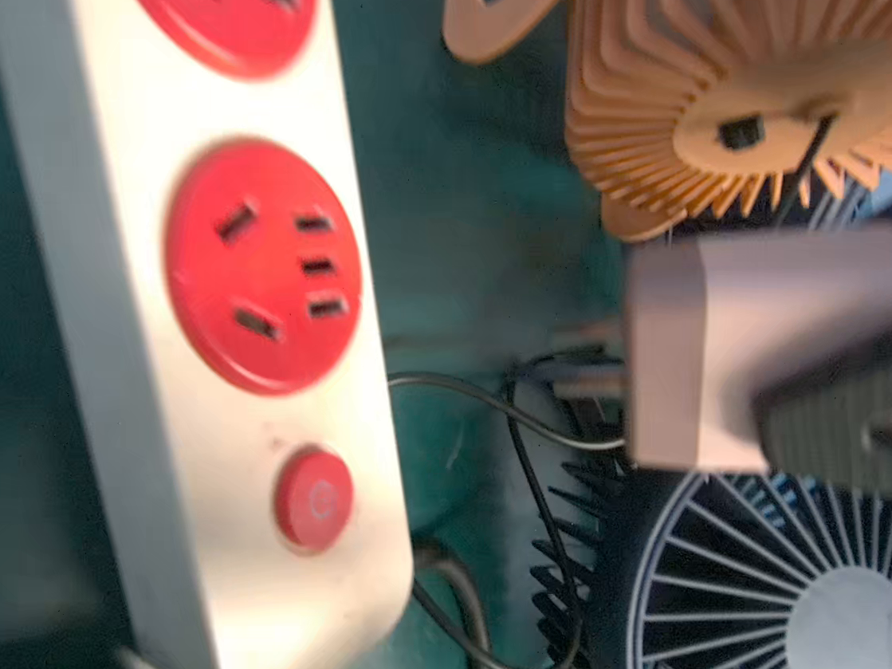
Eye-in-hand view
<question>The orange desk fan: which way does the white power strip have to move to get there, right or left?</question>
<answer>right</answer>
<question>With the camera as the reference point, is the orange desk fan closer or farther than the white power strip?</question>
<answer>farther</answer>
<question>Looking at the frame, which way is the white power strip from the orange desk fan, up or down?</question>
<answer>down</answer>
